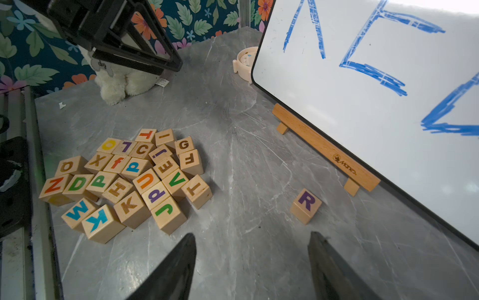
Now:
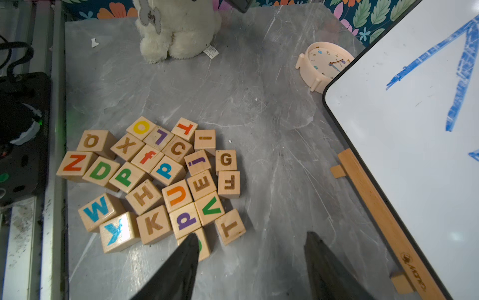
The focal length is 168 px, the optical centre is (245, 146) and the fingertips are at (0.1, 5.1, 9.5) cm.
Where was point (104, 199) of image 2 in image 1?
[84, 201]
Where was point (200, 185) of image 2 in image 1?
[165, 168]
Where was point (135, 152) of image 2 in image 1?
[106, 162]
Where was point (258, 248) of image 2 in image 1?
[227, 203]
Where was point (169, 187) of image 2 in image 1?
[138, 177]
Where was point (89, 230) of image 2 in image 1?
[73, 227]
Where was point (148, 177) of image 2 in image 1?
[119, 176]
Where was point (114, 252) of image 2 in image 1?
[100, 242]
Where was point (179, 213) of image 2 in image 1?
[150, 191]
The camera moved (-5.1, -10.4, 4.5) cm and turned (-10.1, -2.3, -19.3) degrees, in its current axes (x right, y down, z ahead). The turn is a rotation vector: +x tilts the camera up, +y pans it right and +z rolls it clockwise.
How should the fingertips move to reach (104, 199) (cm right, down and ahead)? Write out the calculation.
Same point in image 1: (84, 201)
Lens distortion: small
With the camera's turn undone = (84, 201) rotated by (10.1, 2.3, 19.3) degrees = (95, 117)
Parallax in y = 117 - 199 = -82 px
Pixels from centre = 117 - 146 = -29 px
Depth = (focal length * move down - pixels from centre * move ahead) / parallax = (168 * (-10.4) - (-29) * 4.5) / (-82) = (-1747.2 - (-130.5)) / (-82) = -1616.7 / (-82) = 19.7 cm
Right of the camera ≈ -16.6 cm
Down from the camera ≈ 5.8 cm
Offset = (right, down, depth) - fingertips = (-16.6, 5.8, 19.7) - (0.1, 5.1, 9.5) = (-16.7, 0.7, 10.2) cm
Between the fingers? no
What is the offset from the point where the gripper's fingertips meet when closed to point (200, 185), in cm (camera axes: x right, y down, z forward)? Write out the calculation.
Same point in image 1: (165, 168)
Lens distortion: small
With the camera's turn undone = (165, 168) rotated by (10.1, 2.3, 19.3) degrees = (175, 112)
Parallax in y = 112 - 185 = -73 px
Pixels from centre = 112 - 146 = -34 px
Depth = (focal length * move down - pixels from centre * move ahead) / parallax = (168 * (-10.4) - (-34) * 4.5) / (-73) = (-1747.2 - (-153)) / (-73) = -1594.2 / (-73) = 21.8 cm
Right of the camera ≈ -5.9 cm
Down from the camera ≈ 4.8 cm
Offset = (right, down, depth) - fingertips = (-5.9, 4.8, 21.8) - (0.1, 5.1, 9.5) = (-6.0, -0.3, 12.3) cm
Between the fingers? no
